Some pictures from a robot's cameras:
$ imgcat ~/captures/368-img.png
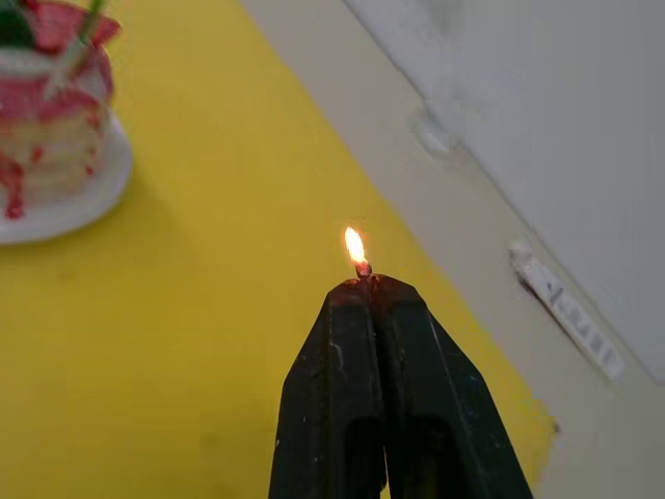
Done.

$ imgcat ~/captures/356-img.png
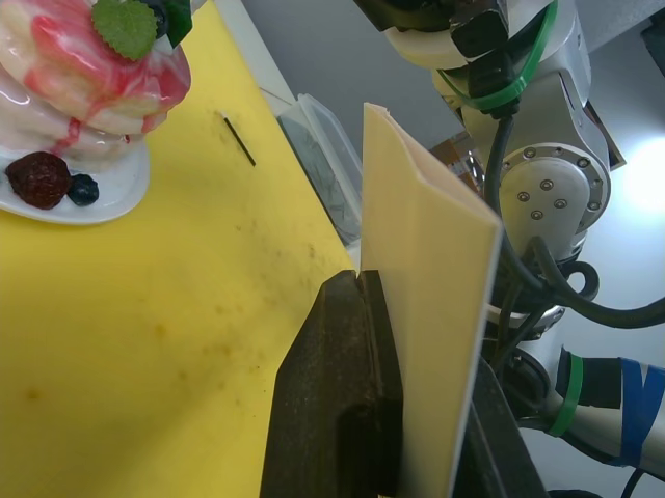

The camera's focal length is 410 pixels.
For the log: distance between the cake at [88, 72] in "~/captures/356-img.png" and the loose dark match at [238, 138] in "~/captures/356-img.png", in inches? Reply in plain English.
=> It's about 9.1 inches.
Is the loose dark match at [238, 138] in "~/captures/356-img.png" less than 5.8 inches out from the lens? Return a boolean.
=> False
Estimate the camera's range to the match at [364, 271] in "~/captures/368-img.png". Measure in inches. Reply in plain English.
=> It's about 4.0 inches away.
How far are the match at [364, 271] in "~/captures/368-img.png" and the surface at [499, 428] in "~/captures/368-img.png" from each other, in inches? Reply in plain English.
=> 1.9 inches
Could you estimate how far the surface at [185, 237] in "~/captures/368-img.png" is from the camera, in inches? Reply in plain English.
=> The surface at [185, 237] in "~/captures/368-img.png" sits about 9.4 inches away.
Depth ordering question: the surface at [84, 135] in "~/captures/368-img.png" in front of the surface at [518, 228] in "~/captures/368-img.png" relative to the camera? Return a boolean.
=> True
